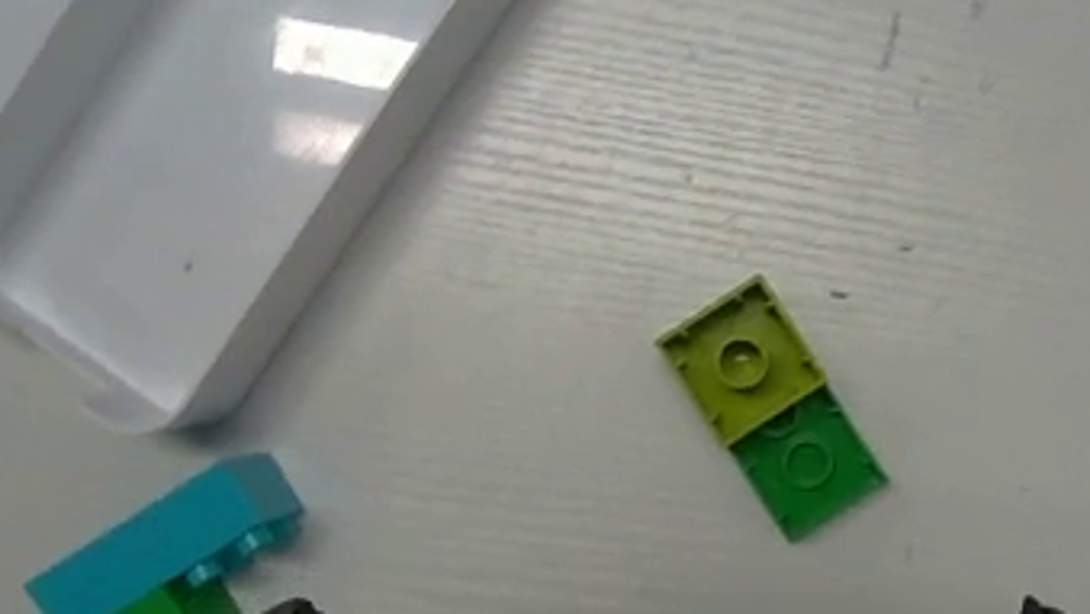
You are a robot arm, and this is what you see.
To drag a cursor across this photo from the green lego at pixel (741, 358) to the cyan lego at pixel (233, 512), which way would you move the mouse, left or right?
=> Left.
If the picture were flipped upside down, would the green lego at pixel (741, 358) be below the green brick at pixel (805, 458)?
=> Yes.
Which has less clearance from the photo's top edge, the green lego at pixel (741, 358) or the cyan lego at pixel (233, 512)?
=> The green lego.
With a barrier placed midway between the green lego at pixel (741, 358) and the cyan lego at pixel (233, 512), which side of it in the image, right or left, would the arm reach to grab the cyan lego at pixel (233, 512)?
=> Left.
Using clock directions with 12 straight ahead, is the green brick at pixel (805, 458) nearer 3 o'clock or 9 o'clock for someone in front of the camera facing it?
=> 9 o'clock.
